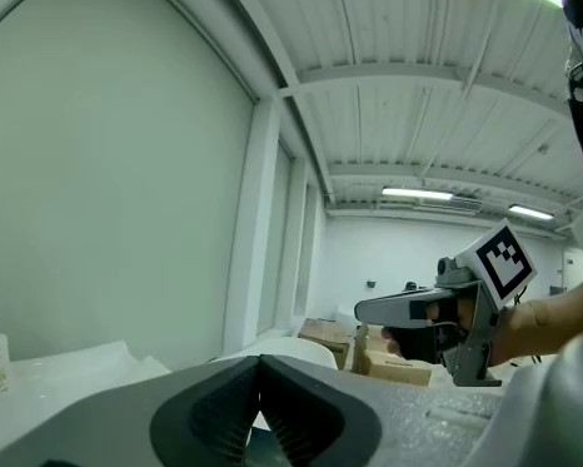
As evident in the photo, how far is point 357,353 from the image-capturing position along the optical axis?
5.702ft

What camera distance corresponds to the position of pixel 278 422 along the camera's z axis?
6.9cm

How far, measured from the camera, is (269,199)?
4.883 ft

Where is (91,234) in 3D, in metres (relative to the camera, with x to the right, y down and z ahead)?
(-0.678, -0.020, 0.442)

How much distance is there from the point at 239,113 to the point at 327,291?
3682mm

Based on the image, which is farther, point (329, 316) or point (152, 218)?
point (329, 316)

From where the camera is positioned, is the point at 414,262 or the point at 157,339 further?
the point at 414,262

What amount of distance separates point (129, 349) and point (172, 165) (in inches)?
34.28

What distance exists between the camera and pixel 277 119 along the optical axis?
1607 mm

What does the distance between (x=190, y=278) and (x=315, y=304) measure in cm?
342.1

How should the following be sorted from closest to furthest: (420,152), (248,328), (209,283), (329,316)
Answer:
(209,283), (248,328), (420,152), (329,316)

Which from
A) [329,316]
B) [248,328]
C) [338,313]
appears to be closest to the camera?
[248,328]

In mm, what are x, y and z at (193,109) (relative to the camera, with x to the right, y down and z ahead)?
(-519, -718, 895)

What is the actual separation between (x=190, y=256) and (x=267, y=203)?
720mm

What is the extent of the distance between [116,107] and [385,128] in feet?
8.553

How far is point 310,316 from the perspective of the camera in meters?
3.298

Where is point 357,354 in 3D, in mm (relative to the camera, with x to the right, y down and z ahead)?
(731, 1243, 1728)

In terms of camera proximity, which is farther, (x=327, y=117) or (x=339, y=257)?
(x=339, y=257)

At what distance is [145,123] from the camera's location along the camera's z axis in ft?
2.073

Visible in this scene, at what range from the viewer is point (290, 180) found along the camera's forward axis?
243.1 cm

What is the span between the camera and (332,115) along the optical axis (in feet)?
6.917

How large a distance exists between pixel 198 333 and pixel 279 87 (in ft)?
6.992

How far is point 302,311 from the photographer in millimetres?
2799
